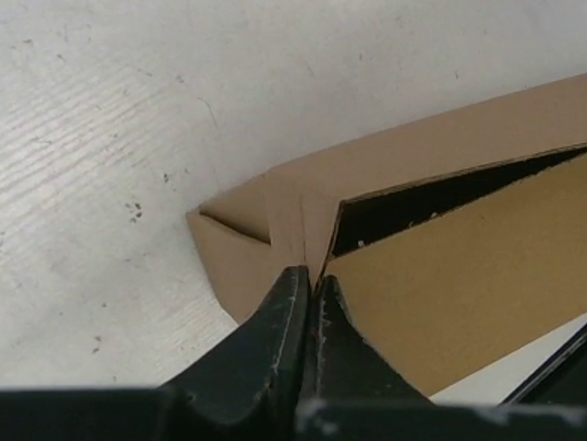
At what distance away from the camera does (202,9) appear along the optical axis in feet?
1.138

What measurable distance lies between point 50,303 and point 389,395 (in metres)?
0.299

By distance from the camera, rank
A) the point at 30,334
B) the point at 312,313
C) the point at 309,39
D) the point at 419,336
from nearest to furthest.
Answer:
the point at 312,313, the point at 419,336, the point at 30,334, the point at 309,39

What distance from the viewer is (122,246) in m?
0.344

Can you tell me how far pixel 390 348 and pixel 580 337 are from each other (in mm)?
339

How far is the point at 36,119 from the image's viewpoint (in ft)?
1.070

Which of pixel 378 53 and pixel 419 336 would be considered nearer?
pixel 419 336

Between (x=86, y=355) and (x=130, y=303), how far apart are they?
38mm

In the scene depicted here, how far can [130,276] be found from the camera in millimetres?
346

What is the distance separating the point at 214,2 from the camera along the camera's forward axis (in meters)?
0.348

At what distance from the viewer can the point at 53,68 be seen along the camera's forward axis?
12.86 inches

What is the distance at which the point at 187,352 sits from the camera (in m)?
0.359

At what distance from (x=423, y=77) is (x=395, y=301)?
25.0 centimetres

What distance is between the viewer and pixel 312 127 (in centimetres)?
37.1

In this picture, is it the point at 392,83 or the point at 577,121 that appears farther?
the point at 392,83

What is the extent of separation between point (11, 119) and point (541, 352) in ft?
1.274

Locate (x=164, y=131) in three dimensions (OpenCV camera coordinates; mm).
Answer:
(-73, -51, 346)

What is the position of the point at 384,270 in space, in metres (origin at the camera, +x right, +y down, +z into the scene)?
(0.027, 0.015, 0.177)

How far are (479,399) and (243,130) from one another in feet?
0.840

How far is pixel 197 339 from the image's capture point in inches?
14.18

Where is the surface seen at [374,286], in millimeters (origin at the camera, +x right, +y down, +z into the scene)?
(24, 20, 175)

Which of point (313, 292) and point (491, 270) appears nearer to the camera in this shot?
point (313, 292)

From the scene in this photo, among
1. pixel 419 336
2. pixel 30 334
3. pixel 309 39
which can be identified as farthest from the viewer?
pixel 309 39
